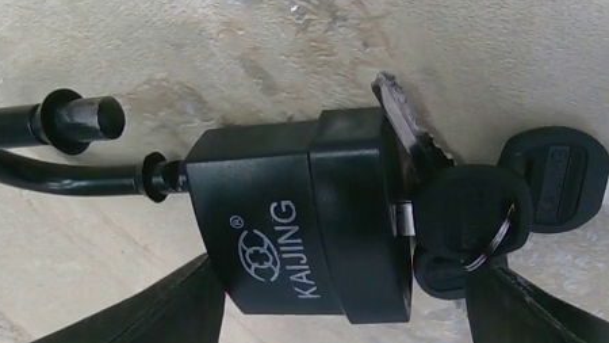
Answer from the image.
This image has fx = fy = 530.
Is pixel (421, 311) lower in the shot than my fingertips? Yes.
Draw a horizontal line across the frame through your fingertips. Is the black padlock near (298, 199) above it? Yes.
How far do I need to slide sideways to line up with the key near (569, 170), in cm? About 5.5 centimeters to the right.
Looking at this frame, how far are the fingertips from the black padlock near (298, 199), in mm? Estimated at 36 millimeters.
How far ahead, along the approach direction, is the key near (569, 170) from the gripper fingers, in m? About 0.006 meters, forward only.
